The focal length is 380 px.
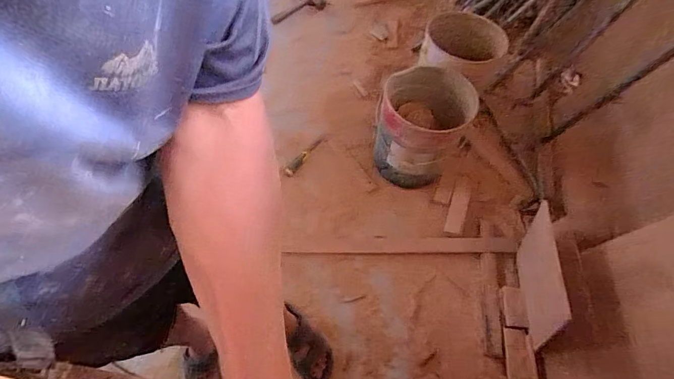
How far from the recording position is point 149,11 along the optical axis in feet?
0.68

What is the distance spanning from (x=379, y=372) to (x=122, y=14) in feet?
3.85

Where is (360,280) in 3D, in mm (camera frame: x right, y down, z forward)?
(82, 320, 1343)

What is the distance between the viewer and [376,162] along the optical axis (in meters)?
1.51

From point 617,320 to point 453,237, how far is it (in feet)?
2.08

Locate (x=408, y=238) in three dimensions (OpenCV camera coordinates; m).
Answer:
(0.274, 0.187, 1.477)

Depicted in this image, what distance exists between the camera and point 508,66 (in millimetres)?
1884

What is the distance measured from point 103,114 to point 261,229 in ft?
0.43

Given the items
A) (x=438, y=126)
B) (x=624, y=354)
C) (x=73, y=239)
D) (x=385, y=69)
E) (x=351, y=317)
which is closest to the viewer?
(x=73, y=239)

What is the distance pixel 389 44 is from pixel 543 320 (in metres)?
1.46

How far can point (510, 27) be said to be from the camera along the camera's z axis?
1.98m

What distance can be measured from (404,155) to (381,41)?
93.3 cm

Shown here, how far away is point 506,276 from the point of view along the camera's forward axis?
4.527 ft

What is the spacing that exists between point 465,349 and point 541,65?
4.548 ft

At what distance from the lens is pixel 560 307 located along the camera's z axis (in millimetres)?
1146

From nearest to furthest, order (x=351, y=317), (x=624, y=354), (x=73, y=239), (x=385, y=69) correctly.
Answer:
(x=73, y=239) → (x=624, y=354) → (x=351, y=317) → (x=385, y=69)

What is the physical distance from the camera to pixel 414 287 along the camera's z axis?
1.34 m

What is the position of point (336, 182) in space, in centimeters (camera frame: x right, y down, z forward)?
(-0.3, -3.0, 156.6)

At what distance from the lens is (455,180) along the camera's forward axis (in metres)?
1.60

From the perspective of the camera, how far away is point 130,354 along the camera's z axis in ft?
2.15

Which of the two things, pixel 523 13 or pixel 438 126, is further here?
pixel 523 13

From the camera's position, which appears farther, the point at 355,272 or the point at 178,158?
the point at 355,272

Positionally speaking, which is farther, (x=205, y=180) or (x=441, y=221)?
(x=441, y=221)
